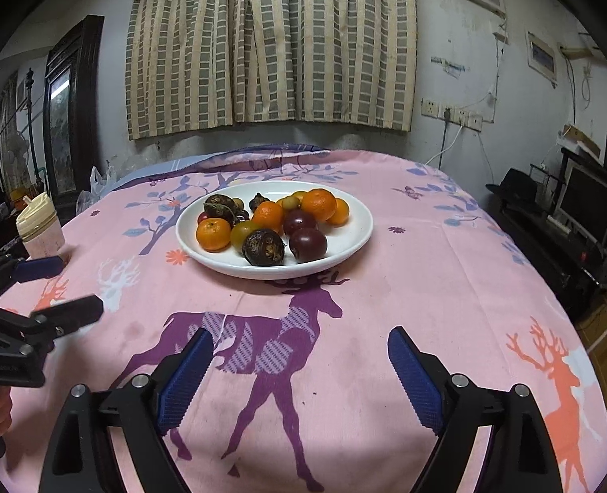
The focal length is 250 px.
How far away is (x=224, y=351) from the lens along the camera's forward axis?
17.6 centimetres

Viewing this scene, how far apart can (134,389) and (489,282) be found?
33.2cm

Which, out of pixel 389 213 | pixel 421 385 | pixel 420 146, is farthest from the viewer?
pixel 420 146

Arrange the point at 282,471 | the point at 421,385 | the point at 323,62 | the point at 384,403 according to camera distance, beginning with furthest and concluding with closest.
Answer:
the point at 323,62 > the point at 384,403 > the point at 282,471 > the point at 421,385

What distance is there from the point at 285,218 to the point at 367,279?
4.64 inches

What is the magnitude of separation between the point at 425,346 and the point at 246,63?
3.714 ft

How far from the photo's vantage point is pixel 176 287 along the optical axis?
23.5 centimetres

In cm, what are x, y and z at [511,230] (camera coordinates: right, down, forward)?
(93.5, -9.3, 81.4)

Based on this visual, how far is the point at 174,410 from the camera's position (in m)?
0.06

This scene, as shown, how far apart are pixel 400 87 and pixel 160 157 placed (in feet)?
4.14

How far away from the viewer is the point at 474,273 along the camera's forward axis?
250mm

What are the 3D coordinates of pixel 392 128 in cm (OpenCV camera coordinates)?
(36.3, -49.3, 88.9)

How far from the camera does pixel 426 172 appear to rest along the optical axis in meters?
0.60

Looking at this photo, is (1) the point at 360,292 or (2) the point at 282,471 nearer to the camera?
(2) the point at 282,471

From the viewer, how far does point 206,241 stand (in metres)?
0.27

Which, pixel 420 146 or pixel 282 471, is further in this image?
pixel 420 146

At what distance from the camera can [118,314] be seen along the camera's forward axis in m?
0.20

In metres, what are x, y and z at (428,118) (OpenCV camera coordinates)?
(0.582, -0.611, 0.933)

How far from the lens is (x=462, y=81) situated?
791 mm

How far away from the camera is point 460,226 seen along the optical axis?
0.34 metres

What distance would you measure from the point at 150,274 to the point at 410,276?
29.8 centimetres

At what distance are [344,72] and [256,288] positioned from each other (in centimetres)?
101.9

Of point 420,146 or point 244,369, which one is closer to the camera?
point 244,369
